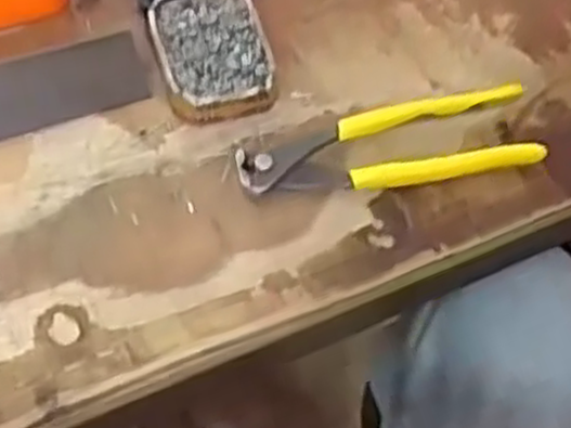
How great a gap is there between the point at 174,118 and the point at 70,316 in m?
0.131

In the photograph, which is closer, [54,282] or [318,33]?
[54,282]

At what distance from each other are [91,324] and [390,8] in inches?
10.70

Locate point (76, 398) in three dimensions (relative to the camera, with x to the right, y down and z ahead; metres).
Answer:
(-0.097, 0.086, 0.394)

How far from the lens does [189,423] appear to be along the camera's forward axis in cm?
112.3

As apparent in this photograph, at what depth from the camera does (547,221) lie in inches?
17.78

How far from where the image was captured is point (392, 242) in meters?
0.441

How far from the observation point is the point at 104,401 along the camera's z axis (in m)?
0.396

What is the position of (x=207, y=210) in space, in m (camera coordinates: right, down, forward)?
(-0.041, -0.001, 0.452)

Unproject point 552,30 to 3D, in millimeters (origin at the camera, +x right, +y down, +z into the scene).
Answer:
(167, -114, 526)

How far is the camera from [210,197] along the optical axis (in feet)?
1.496

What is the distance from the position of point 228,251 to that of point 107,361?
0.082 metres

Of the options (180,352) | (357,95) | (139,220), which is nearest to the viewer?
(180,352)

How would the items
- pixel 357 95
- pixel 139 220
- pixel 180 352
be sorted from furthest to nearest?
pixel 357 95 > pixel 139 220 > pixel 180 352

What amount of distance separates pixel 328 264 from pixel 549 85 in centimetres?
18.6

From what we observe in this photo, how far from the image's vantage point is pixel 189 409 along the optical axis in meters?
1.130

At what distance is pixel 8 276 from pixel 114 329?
62 mm

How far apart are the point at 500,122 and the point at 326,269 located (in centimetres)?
13.8

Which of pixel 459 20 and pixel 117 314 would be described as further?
pixel 459 20

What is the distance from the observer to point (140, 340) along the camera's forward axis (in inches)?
16.11

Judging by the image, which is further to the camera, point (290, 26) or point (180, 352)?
point (290, 26)

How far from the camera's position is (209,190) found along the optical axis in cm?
45.9

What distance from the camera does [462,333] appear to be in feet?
1.602
